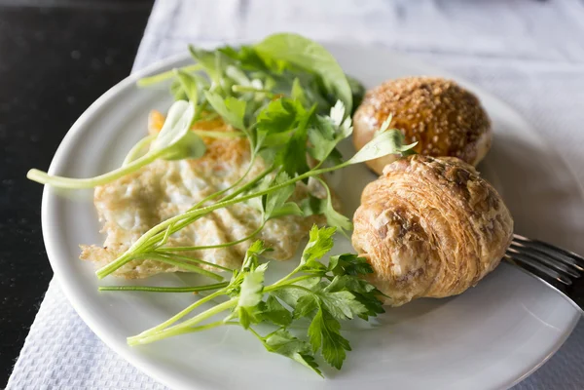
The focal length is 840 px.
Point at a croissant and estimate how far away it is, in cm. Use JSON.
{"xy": [430, 229], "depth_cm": 37.9}
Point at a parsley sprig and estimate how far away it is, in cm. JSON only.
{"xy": [287, 304], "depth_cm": 37.0}
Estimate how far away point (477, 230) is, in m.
0.377
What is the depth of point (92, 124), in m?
0.463
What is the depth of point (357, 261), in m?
0.376
